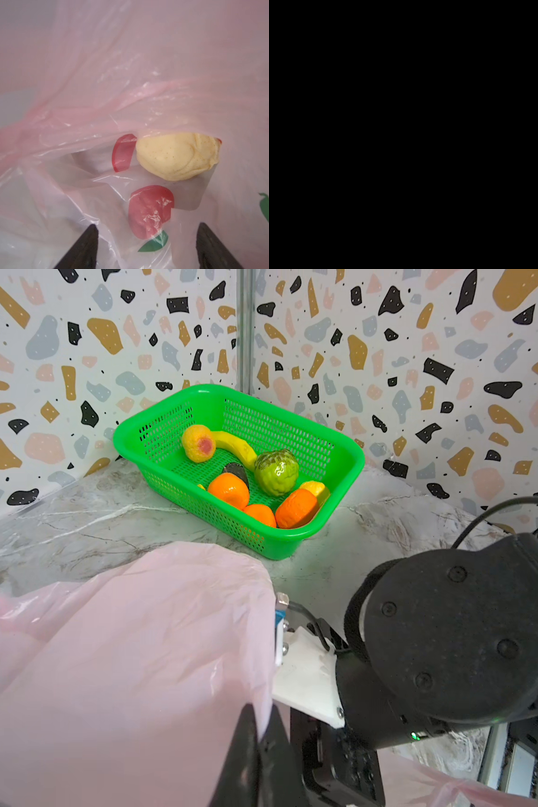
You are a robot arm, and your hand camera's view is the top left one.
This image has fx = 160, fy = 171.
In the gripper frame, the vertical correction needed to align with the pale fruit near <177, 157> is 0.2 cm up.
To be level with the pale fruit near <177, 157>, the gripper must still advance 7.2 cm.
